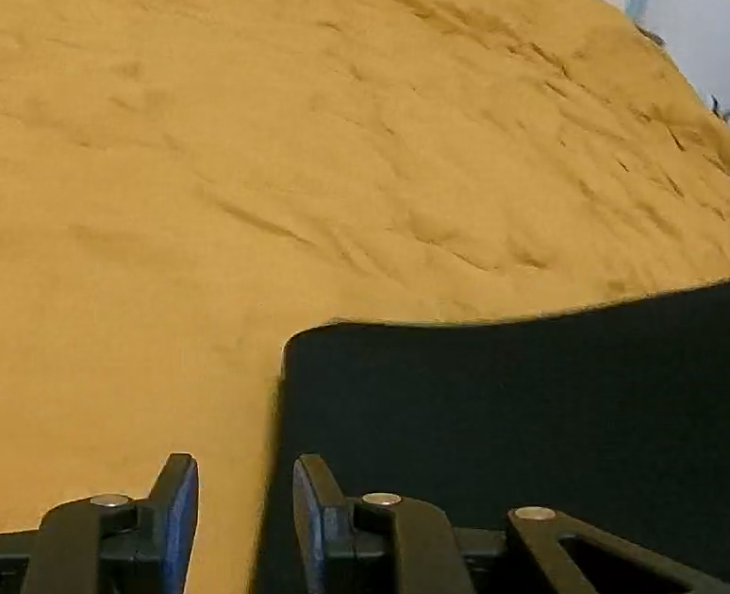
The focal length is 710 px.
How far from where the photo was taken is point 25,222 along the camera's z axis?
389 mm

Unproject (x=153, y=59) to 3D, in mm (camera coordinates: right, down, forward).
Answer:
(-200, -233, 631)

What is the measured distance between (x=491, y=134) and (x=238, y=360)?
1.810ft

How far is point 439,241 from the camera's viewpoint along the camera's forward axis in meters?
0.57

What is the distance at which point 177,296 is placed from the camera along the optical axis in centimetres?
39.4

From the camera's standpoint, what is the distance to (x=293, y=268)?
1.499ft

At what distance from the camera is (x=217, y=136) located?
56.0cm

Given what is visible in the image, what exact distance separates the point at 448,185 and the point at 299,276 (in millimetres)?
254

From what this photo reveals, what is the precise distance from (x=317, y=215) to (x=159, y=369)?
0.21 m

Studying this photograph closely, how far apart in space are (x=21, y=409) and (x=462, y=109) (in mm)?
702

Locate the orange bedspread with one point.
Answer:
(61, 127)

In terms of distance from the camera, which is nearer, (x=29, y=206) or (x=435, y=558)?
(x=435, y=558)

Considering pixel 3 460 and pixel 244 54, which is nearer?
pixel 3 460

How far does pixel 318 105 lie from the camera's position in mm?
696

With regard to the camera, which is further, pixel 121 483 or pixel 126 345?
pixel 126 345

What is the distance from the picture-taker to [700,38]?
189.7 cm

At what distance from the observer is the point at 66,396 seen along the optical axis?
1.007 feet

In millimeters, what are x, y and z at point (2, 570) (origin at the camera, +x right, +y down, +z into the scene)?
(-49, 38, 82)
